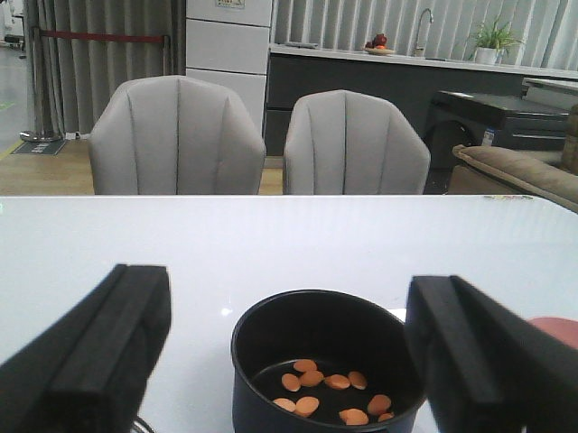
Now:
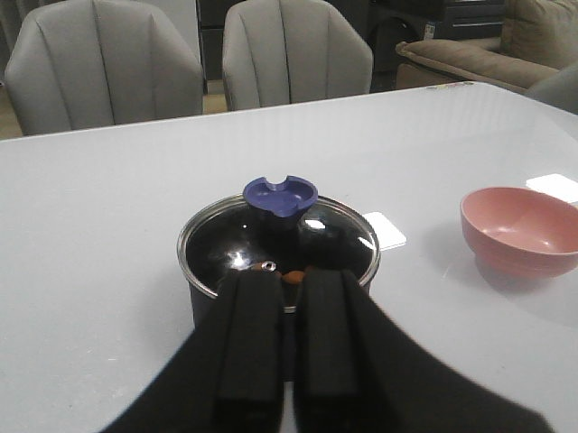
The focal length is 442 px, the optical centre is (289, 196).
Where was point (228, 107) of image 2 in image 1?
[284, 188]
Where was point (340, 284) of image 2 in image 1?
on the gripper
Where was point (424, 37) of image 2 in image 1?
[482, 143]
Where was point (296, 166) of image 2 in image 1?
[346, 259]
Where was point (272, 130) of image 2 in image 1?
[325, 219]
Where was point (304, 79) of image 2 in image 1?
[360, 170]
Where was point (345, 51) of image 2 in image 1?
[403, 149]
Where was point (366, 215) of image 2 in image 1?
hidden
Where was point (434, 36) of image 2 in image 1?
[493, 143]
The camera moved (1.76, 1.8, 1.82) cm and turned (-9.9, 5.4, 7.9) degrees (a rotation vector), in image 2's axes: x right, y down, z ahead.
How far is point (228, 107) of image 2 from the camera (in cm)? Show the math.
Same point in image 1: (284, 188)
Lens distortion: small
With the camera's turn undone = (284, 188) rotated by (9.9, -5.4, -7.9) degrees = (235, 114)
Disparity in x = 235 − 228 = 7 px, too small to triangulate
Depth by eye ≈ 128.9 cm
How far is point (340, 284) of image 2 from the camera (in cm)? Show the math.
Same point in image 1: it moves with the camera, so can't triangulate
Depth by eye ≈ 10.8 cm
